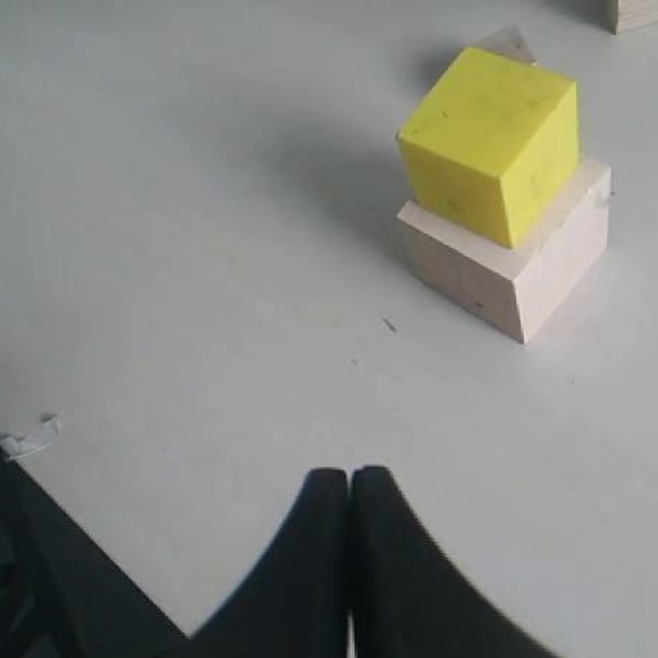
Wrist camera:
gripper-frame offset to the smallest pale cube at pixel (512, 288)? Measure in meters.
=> right by 0.088 m / down by 0.037 m / forward by 0.245 m
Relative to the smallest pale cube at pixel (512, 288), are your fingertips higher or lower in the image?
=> lower
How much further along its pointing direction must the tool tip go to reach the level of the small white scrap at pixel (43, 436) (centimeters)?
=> approximately 34.0 cm
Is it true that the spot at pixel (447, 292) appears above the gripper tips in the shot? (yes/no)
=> yes
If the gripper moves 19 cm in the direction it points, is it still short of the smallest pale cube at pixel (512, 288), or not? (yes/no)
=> yes
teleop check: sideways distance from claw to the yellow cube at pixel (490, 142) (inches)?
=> right by 2.7 in
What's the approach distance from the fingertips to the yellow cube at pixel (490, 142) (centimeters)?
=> approximately 22.8 cm
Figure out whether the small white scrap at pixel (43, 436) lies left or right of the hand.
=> left
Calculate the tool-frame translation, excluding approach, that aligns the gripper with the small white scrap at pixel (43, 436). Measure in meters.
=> left by 0.202 m / down by 0.174 m
